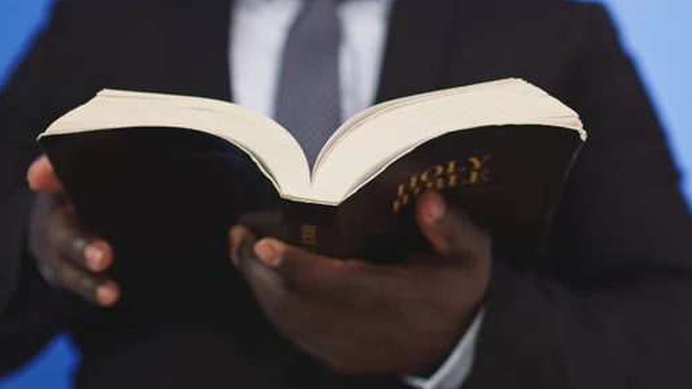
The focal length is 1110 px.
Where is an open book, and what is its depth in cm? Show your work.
Position in the image: (343, 180)
Edge pixels: (52, 160), (571, 164)
Span in the image = sqrt((571 - 52)**2 + (164 - 160)**2) = 519 px
True span ~ 24.4 cm
Depth = focal length * true span / span in the image = 1110 * 24.4 / 519 = 52.2 cm
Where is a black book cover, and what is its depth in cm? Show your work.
Position in the image: (373, 223)
Edge pixels: (69, 195), (560, 191)
Span in the image = sqrt((560 - 69)**2 + (195 - 191)**2) = 491 px
True span ~ 24.4 cm
Depth = focal length * true span / span in the image = 1110 * 24.4 / 491 = 55.2 cm
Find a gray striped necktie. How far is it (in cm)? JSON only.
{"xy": [312, 64], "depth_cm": 75.3}
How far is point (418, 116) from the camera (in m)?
0.515
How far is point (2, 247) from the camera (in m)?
0.671
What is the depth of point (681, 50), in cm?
97.8
